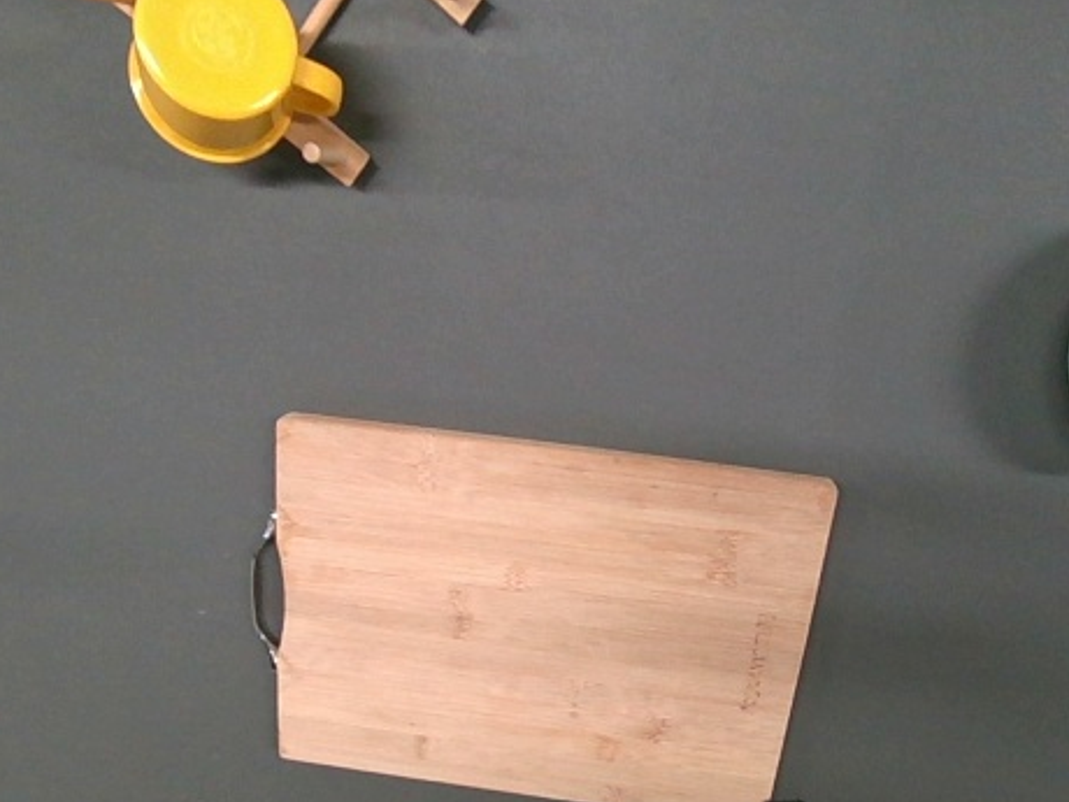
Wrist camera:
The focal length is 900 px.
Does the width of the wooden cutting board exceed 40 centimetres? Answer: No
Tell me how far into the scene the wooden cutting board sits, measured from the camera. Spell it out. Answer: Fifty-six centimetres
